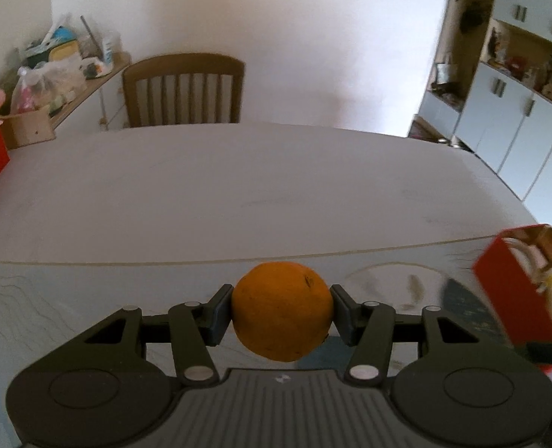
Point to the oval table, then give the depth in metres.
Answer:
(247, 183), 0.369 metres

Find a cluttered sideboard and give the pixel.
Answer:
(59,78)

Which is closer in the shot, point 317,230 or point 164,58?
point 317,230

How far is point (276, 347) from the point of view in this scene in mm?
122

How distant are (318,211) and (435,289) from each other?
0.553 ft

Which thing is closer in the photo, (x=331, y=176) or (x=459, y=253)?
(x=459, y=253)

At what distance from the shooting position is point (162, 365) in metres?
0.193

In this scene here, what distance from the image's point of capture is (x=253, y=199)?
347 mm

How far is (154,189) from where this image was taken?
344 mm

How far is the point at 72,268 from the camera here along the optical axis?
24.4cm

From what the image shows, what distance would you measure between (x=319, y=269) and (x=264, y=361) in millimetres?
110

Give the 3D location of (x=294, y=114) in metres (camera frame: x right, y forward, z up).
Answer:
(0.076, 1.132, 0.463)

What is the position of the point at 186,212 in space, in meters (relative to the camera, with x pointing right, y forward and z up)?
(-0.105, 0.320, 0.014)

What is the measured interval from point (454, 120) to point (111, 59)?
2715mm

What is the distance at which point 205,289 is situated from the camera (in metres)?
0.252

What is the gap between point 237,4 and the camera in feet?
2.550

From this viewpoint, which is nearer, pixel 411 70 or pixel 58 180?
pixel 58 180

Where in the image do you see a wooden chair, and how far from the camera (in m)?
(183, 91), 0.935 m

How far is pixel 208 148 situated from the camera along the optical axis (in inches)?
16.59

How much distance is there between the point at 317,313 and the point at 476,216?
0.408 metres
